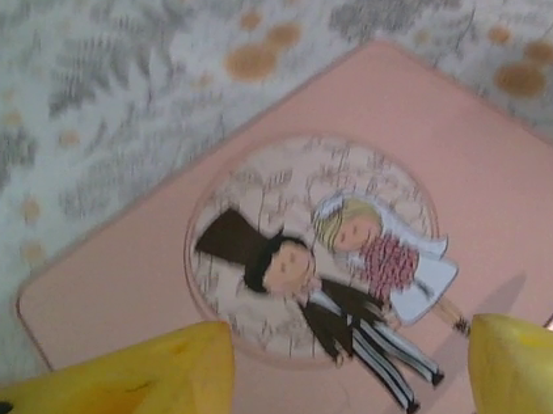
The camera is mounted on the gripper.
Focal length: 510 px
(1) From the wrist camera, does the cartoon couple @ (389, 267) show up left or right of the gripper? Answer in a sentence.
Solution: Aligning the TCP with the cartoon couple @ (389, 267) requires a shift to the right.
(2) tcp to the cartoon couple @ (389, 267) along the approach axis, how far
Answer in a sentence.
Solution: The fingertips would draw level with the cartoon couple @ (389, 267) after a forward move of 11.3 centimeters.
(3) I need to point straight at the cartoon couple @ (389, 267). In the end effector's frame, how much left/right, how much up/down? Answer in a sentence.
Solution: In the end effector's frame, pointing the fingers straight at the cartoon couple @ (389, 267) calls for a shift of 1.9 centimeters to the right and 7.1 centimeters down.
